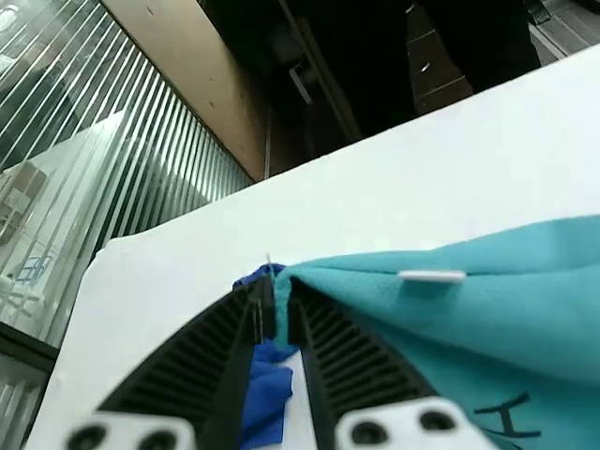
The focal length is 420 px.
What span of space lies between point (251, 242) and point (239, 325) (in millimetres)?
425

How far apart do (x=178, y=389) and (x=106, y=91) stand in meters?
0.94

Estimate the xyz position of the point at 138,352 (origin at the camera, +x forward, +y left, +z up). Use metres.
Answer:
(0.499, 0.190, -0.150)

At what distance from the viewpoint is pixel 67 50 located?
82.4 centimetres

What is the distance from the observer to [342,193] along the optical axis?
0.51 metres

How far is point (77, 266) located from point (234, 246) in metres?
0.35

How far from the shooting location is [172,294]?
0.54 m

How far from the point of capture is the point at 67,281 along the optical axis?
0.70 meters

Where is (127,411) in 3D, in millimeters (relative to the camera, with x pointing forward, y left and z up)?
(80, 33, -35)

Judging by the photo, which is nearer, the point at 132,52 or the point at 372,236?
the point at 372,236

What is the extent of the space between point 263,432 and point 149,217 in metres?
0.63

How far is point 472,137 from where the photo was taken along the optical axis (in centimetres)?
47.4

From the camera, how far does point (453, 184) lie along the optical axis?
0.45 meters

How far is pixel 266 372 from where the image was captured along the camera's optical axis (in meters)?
0.37

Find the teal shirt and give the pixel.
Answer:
(487, 309)

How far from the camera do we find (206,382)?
0.09 metres

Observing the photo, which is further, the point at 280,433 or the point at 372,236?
the point at 372,236

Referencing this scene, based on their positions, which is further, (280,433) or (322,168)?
(322,168)
